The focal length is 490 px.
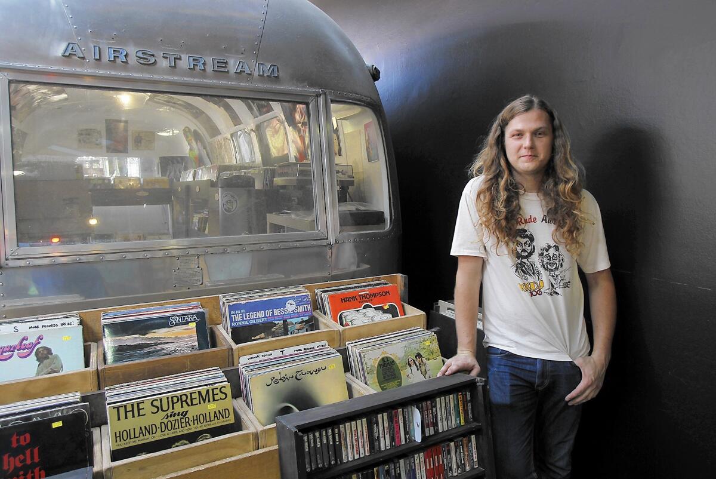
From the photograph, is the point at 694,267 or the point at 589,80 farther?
the point at 589,80

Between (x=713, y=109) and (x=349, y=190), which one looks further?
(x=349, y=190)

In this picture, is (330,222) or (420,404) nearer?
(420,404)

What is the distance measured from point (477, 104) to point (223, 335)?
2.44 metres

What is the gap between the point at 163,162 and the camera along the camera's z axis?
9.17ft

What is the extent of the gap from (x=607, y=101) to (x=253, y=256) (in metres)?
2.14

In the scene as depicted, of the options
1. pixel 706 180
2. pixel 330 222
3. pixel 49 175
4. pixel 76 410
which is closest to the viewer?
pixel 76 410

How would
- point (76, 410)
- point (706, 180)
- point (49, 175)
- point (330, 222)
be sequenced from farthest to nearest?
point (330, 222) → point (49, 175) → point (706, 180) → point (76, 410)

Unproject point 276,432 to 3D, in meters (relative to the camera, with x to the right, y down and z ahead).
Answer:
(-0.29, 0.69, 1.77)

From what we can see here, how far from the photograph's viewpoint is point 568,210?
1.94 meters

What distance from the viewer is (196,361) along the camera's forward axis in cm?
221

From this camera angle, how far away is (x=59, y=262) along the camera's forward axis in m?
2.53

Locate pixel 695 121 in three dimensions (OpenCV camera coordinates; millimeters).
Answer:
(1478, -516, 2150)

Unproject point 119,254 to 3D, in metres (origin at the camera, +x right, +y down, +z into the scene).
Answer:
(-1.29, 0.08, 2.65)

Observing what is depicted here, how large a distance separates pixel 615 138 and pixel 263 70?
2.02 meters

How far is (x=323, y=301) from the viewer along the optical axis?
9.10 ft

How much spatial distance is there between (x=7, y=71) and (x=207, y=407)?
194cm

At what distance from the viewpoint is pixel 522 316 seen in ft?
6.33

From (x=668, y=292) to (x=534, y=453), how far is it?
0.99 meters

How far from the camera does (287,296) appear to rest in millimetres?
2676

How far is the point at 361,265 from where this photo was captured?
11.0 ft

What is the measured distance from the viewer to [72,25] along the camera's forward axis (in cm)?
255

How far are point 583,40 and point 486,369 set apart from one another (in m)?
1.84
